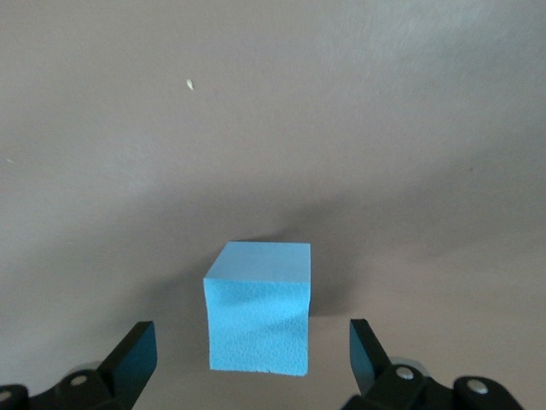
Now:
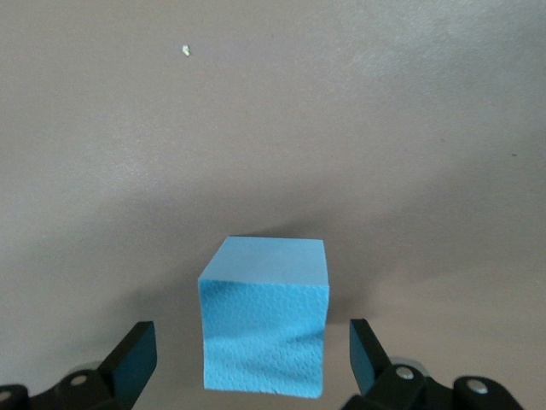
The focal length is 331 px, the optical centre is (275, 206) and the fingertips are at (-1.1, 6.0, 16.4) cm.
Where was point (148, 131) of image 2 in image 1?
[157, 152]
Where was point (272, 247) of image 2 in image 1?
[266, 250]
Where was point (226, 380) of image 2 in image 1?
[228, 362]
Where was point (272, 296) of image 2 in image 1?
[264, 292]
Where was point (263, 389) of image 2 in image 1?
[259, 368]
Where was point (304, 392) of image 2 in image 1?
[292, 371]
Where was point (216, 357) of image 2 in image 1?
[219, 343]
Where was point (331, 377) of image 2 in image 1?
[316, 357]
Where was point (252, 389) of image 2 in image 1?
[249, 369]
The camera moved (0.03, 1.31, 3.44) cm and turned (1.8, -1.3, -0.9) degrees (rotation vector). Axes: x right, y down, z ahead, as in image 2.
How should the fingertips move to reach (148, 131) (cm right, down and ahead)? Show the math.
Same point in image 1: (157, 152)
Lens distortion: small
Without the rotation = (157, 152) rotated by (-1.8, 1.3, 0.9) degrees = (167, 161)
Parallax in y = 161 - 131 = 30 px
Pixels from centre = 161 - 206 = -45 px
Depth = (focal length · move down - pixels from centre · move ahead) / parallax = (331 · 1.31 - (-45) · 3.44) / 30 = (433.61 - (-154.8)) / 30 = 588.41 / 30 = 19.6 cm
Right of the camera = (x - centre x) · depth / focal length = (148 - 275) · 19.6 / 331 = -7.5 cm
Down from the camera = (y - centre y) · depth / focal length = (131 - 206) · 19.6 / 331 = -4.4 cm
From the fingertips = (right, down, depth) - fingertips = (-7.5, -4.4, 19.6) - (-1.1, 6.0, 16.4) = (-6.4, -10.4, 3.2) cm
Between the fingers? no
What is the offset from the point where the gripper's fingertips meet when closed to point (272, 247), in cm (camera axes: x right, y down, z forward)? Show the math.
Same point in image 1: (266, 250)
Lens distortion: small
Without the rotation = (266, 250) rotated by (-1.8, 1.3, 0.9) degrees = (273, 261)
Parallax in y = 261 - 247 = 14 px
Pixels from centre = 261 - 206 = 55 px
Depth = (focal length · move down - pixels from centre · move ahead) / parallax = (331 · 1.31 - 55 · 3.44) / 14 = (433.61 - 189.2) / 14 = 244.41 / 14 = 17.5 cm
Right of the camera = (x - centre x) · depth / focal length = (272 - 275) · 17.5 / 331 = -0.2 cm
Down from the camera = (y - centre y) · depth / focal length = (247 - 206) · 17.5 / 331 = 2.2 cm
From the fingertips = (right, down, depth) - fingertips = (-0.2, 2.2, 17.5) - (-1.1, 6.0, 16.4) = (0.9, -3.8, 1.1) cm
Between the fingers? no
